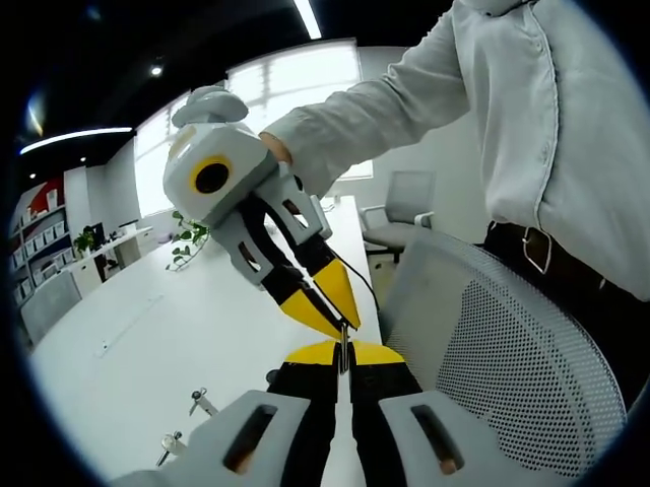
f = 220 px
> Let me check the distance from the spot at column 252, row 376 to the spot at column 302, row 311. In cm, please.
18.9 cm
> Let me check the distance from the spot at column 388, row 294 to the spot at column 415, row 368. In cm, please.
14.6 cm
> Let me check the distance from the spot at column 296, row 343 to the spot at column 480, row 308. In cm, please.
25.5 cm
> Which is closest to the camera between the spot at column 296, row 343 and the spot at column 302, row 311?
The spot at column 302, row 311
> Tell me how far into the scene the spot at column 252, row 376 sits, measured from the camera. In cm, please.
23.3 cm
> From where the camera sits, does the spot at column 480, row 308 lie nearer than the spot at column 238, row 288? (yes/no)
Yes
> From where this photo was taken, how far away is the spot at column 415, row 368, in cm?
23.2 cm
